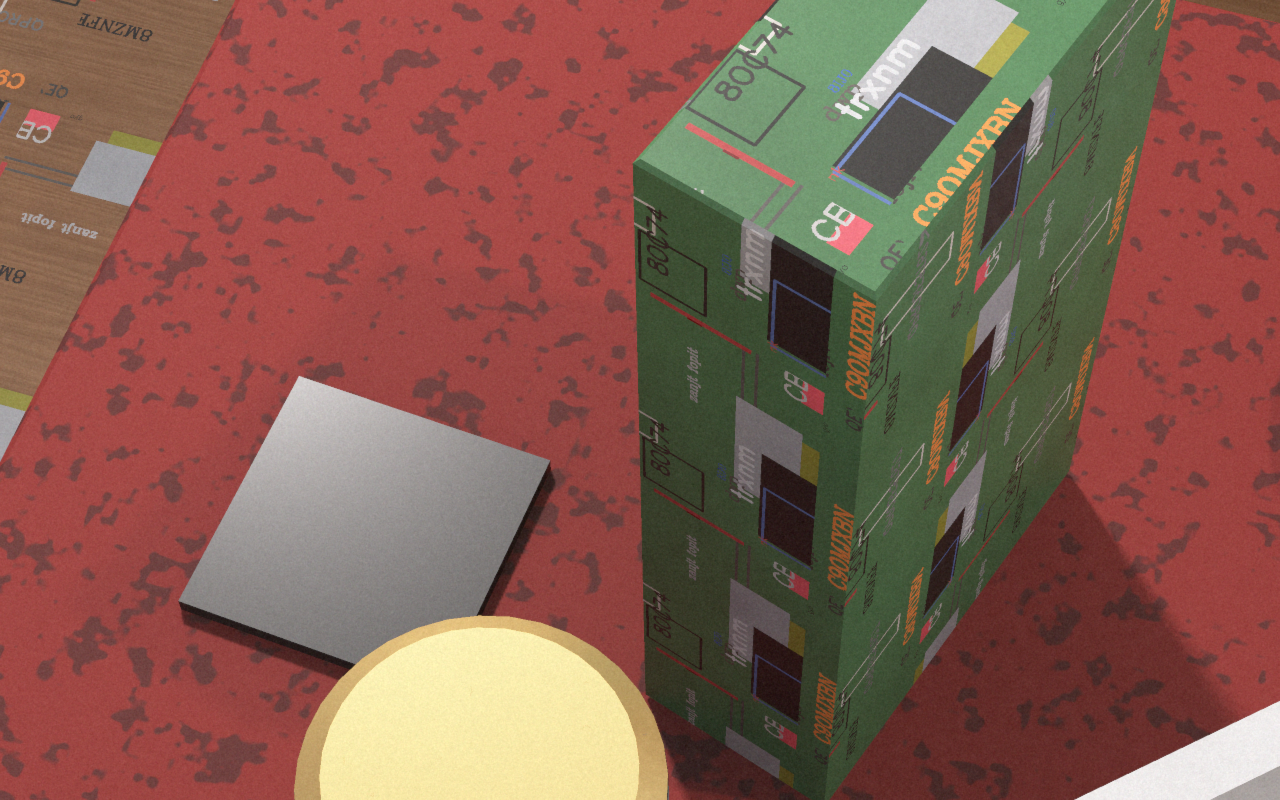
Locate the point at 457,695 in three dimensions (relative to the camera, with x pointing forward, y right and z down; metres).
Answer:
(0.410, -0.026, 0.042)

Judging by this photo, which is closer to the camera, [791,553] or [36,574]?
[791,553]

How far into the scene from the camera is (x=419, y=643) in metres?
0.415

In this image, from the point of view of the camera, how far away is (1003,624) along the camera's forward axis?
1.855 ft

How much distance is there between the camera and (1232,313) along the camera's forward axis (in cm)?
60.3

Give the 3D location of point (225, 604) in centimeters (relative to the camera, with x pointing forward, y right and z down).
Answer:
(56.6, -8.2, 4.0)

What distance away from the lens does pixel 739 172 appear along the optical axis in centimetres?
40.8

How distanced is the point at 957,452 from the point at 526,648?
0.105 meters

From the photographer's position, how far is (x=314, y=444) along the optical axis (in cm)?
58.5

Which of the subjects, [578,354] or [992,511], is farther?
[578,354]

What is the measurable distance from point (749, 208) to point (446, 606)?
18.2 cm

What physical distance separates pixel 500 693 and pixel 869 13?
0.371ft

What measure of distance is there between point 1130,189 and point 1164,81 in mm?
145

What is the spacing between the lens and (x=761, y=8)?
0.648 m

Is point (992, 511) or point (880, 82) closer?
point (880, 82)

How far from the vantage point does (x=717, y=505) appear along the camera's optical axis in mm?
476

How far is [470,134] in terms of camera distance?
63.0 centimetres
